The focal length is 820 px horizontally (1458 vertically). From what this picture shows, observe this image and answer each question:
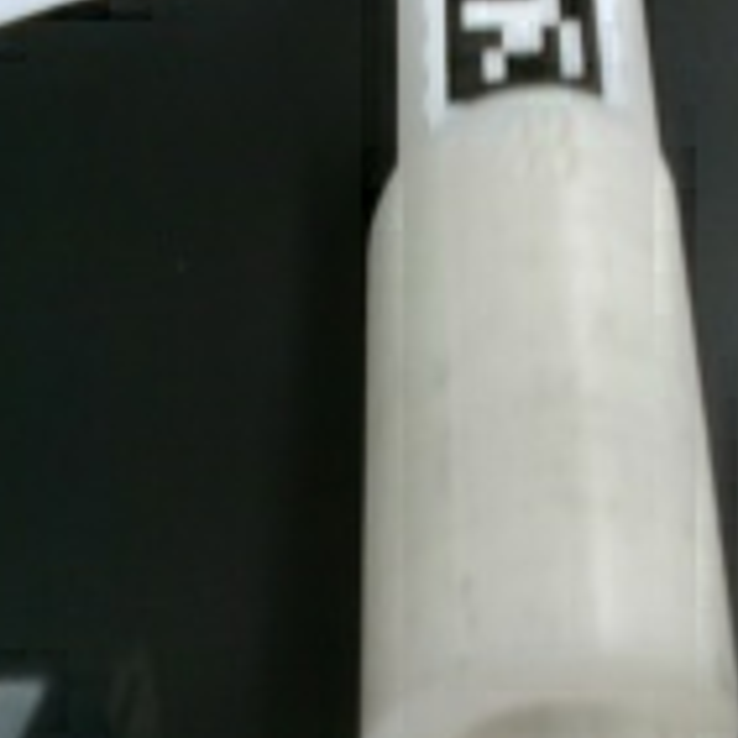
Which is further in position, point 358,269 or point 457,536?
point 358,269

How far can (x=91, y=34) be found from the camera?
147 mm

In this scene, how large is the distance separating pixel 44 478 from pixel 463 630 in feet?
0.253

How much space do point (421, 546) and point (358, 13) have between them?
2.87 inches

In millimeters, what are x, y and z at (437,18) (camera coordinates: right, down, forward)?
(9, -25, 103)

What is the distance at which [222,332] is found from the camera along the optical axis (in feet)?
0.442

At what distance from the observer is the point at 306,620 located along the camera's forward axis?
4.92 inches

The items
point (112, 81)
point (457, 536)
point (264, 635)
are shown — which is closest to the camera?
point (457, 536)

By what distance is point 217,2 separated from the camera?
0.480ft

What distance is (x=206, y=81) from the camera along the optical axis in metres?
0.144

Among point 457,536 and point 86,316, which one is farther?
point 86,316

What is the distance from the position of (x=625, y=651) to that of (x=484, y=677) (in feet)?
0.046

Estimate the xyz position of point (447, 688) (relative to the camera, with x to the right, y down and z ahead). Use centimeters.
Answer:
(0.8, 1.8, 8.4)

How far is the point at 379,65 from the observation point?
0.142m

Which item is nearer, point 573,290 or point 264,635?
point 573,290

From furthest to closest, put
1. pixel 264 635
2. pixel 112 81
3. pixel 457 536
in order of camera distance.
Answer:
1. pixel 112 81
2. pixel 264 635
3. pixel 457 536

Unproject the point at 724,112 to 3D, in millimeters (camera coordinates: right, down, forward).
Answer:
(61, -25, 135)

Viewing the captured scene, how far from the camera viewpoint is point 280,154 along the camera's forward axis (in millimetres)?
140

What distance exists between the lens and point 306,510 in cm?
12.8

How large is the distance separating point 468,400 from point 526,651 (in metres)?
0.016

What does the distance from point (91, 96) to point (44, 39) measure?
1.1 centimetres

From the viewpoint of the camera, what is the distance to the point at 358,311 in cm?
13.4
